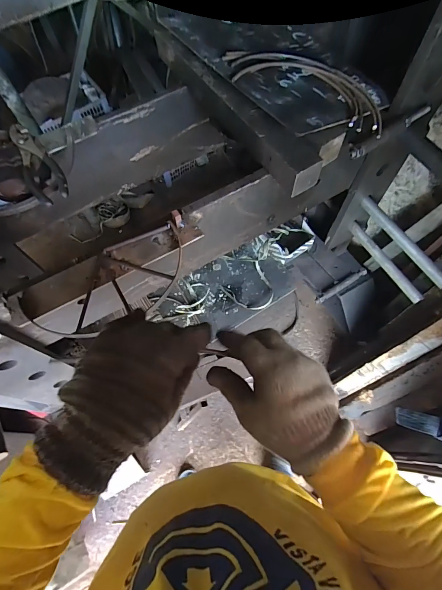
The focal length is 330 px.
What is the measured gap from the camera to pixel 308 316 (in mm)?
1423

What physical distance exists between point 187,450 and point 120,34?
2.18 m

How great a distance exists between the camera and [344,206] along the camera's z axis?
0.76 metres

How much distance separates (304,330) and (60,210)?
104.4 centimetres

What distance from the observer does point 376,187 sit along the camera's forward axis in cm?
73.2

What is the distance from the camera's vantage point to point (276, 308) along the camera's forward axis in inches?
57.15

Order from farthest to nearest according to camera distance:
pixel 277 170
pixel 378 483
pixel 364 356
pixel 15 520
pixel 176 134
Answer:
pixel 364 356, pixel 176 134, pixel 277 170, pixel 378 483, pixel 15 520

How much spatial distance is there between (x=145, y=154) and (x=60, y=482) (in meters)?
0.62

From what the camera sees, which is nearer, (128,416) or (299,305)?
(128,416)

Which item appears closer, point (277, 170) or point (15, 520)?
point (15, 520)

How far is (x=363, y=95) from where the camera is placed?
521 mm

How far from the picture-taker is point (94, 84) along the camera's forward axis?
1705 mm

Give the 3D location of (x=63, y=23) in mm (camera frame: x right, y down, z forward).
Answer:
(-929, -1599, 1921)

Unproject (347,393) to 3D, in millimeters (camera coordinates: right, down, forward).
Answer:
(450, 349, 1163)

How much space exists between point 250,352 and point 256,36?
23.32 inches

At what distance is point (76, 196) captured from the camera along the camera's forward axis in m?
0.69

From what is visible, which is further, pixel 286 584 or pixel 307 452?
pixel 307 452

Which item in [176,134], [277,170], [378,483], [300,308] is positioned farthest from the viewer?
[300,308]

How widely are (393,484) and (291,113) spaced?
470 millimetres

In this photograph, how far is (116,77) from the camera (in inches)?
70.09

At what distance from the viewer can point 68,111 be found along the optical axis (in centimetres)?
110.0

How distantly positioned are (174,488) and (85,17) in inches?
47.81

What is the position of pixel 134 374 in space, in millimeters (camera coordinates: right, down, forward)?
(-73, 67, 273)
